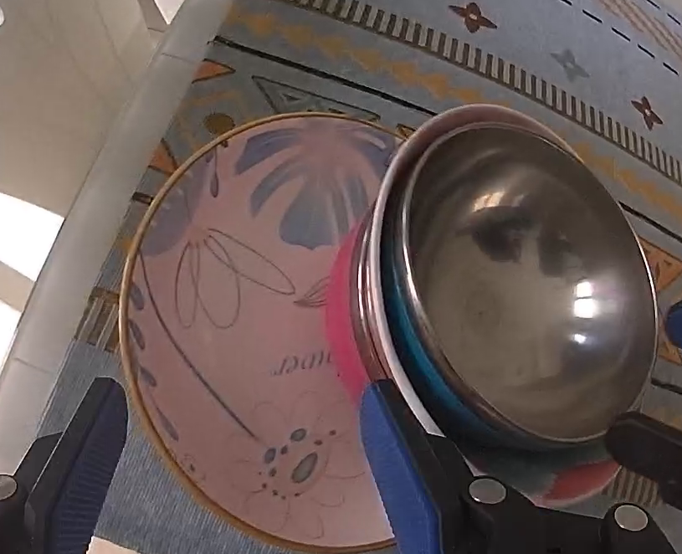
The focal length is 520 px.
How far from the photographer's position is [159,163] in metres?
0.269

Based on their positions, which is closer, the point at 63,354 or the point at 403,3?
the point at 63,354

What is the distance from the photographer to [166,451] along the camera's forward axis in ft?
0.537

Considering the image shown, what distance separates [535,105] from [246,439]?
31.8 centimetres

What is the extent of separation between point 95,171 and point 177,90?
0.072 metres

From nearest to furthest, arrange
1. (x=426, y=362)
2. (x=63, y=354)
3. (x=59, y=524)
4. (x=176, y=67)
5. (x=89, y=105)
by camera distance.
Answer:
(x=59, y=524) → (x=426, y=362) → (x=63, y=354) → (x=176, y=67) → (x=89, y=105)

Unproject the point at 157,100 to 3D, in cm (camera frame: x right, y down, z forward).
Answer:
(-10.7, -10.7, 28.2)

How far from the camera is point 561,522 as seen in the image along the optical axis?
0.077m

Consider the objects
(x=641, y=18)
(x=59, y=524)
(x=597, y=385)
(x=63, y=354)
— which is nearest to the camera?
(x=59, y=524)

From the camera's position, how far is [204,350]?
0.664 feet

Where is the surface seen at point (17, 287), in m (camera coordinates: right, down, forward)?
(-0.215, 0.009, 0.297)

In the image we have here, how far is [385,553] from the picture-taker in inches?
9.44

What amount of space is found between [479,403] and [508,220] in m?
0.087

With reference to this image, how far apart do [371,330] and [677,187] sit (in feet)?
1.301

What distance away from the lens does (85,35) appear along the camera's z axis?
32.0cm

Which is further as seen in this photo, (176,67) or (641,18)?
(641,18)

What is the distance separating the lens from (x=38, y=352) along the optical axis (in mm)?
225

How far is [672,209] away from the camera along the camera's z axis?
1.241 ft

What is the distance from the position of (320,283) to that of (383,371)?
0.094m

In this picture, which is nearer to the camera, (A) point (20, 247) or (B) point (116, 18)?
(A) point (20, 247)

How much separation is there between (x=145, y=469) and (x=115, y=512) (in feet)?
0.086

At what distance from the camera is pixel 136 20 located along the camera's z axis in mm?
375

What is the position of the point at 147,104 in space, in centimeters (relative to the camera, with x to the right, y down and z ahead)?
(-11.3, -10.4, 27.9)
